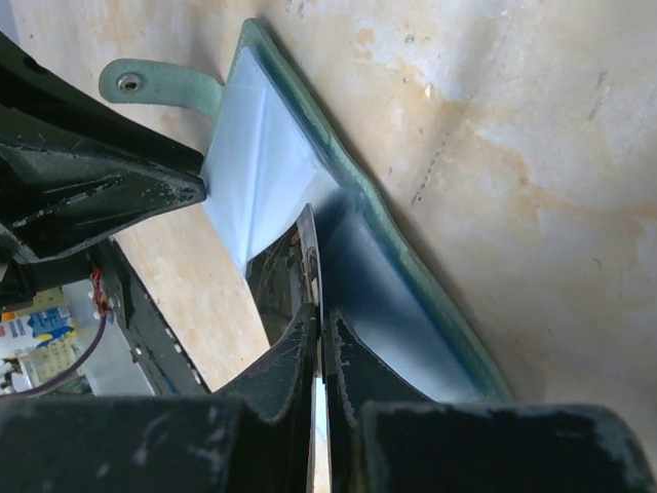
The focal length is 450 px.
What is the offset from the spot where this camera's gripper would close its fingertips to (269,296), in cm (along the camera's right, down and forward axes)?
(-2.3, -0.1, 3.8)

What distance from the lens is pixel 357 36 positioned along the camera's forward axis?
127 millimetres

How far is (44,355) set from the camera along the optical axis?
2.641 feet

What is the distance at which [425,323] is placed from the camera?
0.13 m

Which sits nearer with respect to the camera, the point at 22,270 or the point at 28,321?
the point at 22,270

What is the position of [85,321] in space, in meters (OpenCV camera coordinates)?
(-0.391, 0.121, 0.715)

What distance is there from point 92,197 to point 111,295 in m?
0.29

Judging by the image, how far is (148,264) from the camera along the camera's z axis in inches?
14.32

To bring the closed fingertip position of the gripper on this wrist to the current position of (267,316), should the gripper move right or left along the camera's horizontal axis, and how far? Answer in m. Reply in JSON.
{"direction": "left", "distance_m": 0.024}

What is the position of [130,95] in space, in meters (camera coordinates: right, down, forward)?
(-0.081, -0.062, 0.181)

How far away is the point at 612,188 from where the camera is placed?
87mm

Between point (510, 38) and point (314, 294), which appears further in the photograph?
point (314, 294)

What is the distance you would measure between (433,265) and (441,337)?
2.0cm

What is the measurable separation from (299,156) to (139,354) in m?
0.38

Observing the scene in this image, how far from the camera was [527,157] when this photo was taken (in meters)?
0.10

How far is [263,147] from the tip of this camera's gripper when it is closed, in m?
0.07

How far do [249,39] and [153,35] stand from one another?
4.03 inches

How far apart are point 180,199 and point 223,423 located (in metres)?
0.19

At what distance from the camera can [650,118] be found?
7.9cm

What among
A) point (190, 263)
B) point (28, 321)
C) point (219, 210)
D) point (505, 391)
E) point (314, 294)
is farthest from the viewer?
point (28, 321)

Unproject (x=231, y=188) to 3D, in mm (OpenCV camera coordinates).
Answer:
(-43, -26, 197)

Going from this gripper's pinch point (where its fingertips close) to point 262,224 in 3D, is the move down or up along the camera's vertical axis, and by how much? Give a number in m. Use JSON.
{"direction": "up", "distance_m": 0.031}

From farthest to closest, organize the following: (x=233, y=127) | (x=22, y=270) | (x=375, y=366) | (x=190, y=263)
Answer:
(x=22, y=270)
(x=190, y=263)
(x=233, y=127)
(x=375, y=366)

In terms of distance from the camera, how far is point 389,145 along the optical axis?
0.13 meters

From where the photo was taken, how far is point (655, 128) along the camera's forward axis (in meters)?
0.08

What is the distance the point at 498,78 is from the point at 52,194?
7.23 inches

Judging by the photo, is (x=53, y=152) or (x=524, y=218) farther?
(x=53, y=152)
